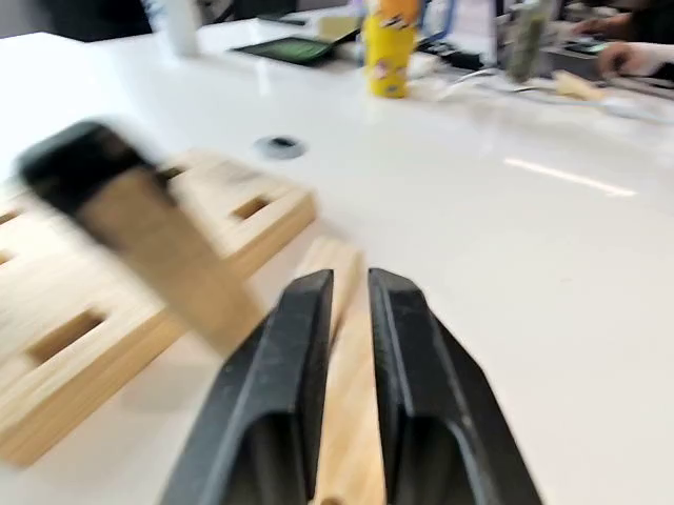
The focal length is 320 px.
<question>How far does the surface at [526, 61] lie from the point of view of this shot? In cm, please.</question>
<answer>61.8cm.</answer>
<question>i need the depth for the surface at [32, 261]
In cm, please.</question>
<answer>18.4cm.</answer>
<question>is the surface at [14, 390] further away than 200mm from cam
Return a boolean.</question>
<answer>False</answer>
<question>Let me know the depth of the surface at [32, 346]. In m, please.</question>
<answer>0.147m.</answer>
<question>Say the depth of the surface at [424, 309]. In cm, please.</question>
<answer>7.2cm.</answer>
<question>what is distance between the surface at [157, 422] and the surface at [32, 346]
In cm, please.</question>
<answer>6.7cm.</answer>
